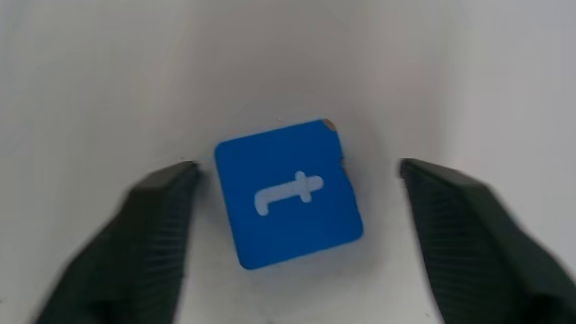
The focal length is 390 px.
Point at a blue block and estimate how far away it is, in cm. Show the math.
Pixel: (289, 195)
Edges: (273, 130), (304, 255)
Apparent size = √((304 − 273)² + (255 − 130)²) = 129 px
Real size ≈ 3.1 cm
Distance = focal length × real size / apparent size = 390 × 3.1 / 129 = 9.4 cm
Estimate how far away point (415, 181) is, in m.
0.091
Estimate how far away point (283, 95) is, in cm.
11.3
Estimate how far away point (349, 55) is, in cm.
11.7
